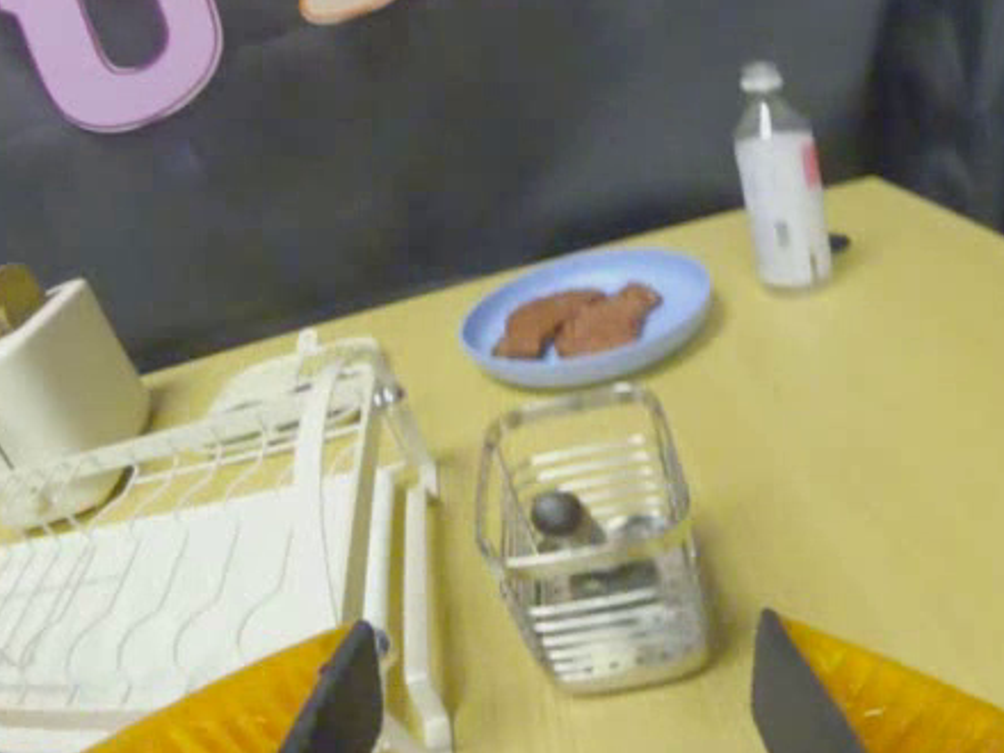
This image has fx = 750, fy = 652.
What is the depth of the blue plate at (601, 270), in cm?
60.4
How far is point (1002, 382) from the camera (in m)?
0.395
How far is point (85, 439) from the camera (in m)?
0.480
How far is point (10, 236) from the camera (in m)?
0.732
